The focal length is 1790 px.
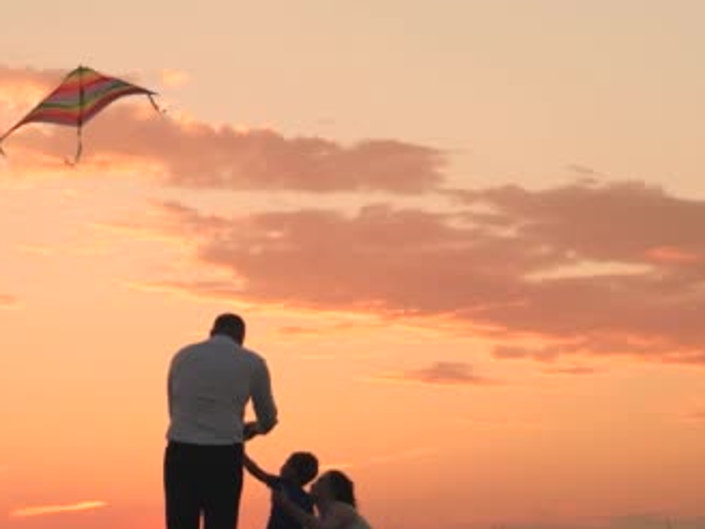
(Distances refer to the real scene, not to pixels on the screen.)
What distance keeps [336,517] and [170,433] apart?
1.45m

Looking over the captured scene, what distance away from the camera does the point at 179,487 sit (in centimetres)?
1313

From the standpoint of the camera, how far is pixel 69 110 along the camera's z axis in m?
16.3

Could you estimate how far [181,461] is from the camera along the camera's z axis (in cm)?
1312

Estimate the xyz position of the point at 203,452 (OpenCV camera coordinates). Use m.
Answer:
(-1.10, 1.39, 13.13)

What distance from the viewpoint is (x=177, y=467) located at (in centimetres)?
1313

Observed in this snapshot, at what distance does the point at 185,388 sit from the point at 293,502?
5.59 feet

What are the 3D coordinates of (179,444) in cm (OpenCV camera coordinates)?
(-128, 133, 1317)

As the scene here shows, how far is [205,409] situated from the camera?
13.1 meters

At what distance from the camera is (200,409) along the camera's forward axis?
518 inches

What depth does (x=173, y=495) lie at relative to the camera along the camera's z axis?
13179 mm

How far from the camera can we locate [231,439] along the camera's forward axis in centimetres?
1322

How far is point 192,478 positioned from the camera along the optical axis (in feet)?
43.0

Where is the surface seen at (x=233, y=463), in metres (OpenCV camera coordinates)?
(-0.88, 1.48, 13.24)
